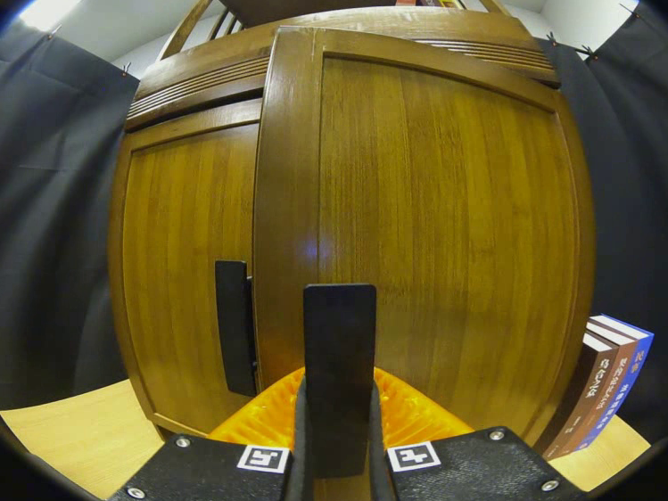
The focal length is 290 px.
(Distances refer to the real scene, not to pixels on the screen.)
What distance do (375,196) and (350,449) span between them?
163 millimetres

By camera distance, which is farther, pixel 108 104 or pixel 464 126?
pixel 108 104

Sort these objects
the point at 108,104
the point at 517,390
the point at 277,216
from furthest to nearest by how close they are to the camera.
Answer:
the point at 108,104, the point at 517,390, the point at 277,216

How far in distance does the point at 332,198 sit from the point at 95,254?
41.52 inches

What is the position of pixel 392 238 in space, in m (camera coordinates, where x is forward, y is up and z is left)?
(0.181, 0.009, -0.038)

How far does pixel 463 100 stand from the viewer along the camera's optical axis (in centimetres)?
17.9

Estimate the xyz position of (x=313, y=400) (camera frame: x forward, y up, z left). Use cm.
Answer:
(10.6, -7.3, 0.8)

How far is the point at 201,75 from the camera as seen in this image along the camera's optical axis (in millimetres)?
276

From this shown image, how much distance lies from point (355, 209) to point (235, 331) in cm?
15.6

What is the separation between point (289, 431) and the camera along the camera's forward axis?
0.272 feet

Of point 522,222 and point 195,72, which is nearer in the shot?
point 522,222

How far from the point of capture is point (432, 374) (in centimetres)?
19.0

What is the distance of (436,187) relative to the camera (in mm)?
182

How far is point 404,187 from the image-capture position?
180 millimetres

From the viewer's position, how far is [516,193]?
187mm

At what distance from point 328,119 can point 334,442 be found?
208 millimetres

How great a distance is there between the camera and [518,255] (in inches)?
7.48

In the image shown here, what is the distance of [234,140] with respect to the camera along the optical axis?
27.0 cm

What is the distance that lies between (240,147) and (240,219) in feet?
0.288

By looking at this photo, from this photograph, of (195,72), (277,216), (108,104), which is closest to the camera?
(277,216)

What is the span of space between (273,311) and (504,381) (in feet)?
0.700

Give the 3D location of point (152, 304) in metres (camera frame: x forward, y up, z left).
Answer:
(0.294, -0.078, 0.223)
